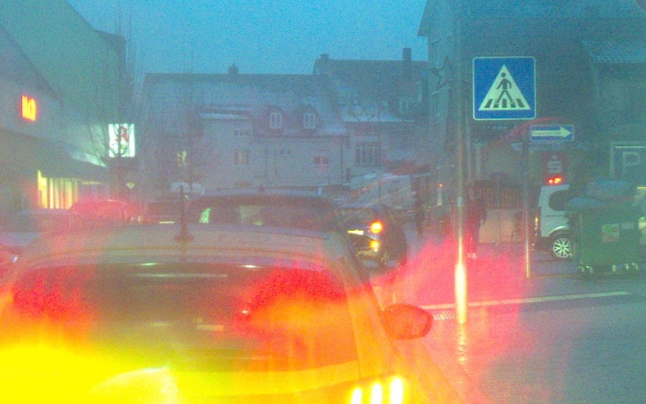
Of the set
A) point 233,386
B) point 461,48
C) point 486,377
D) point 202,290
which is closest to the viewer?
point 233,386

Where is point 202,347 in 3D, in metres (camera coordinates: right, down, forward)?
(-0.36, 0.43, 5.56)

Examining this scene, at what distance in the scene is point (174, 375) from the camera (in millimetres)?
5389

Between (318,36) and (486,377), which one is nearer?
(486,377)

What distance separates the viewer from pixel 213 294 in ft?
19.0

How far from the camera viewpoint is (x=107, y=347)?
540cm

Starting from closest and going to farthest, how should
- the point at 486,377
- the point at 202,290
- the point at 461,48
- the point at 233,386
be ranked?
1. the point at 233,386
2. the point at 202,290
3. the point at 486,377
4. the point at 461,48

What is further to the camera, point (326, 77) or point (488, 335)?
point (326, 77)

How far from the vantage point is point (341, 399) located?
5.44 metres

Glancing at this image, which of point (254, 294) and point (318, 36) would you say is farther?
point (318, 36)

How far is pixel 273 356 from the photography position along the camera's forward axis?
545 cm

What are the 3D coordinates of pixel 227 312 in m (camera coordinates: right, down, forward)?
(-0.29, 0.33, 5.71)

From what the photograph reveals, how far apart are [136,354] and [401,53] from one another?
55.9 ft

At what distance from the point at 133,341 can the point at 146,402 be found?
27 cm

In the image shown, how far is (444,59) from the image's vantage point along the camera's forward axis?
22.4 metres

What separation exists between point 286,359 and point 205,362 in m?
0.24

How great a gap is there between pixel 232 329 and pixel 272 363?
0.57 feet

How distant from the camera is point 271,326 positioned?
561cm

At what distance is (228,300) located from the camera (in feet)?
18.9

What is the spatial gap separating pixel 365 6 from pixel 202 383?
17068 mm

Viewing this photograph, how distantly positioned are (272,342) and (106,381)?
49 cm

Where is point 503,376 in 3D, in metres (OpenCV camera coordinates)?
(1.54, 1.48, 15.99)

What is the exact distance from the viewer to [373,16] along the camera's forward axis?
22247 millimetres
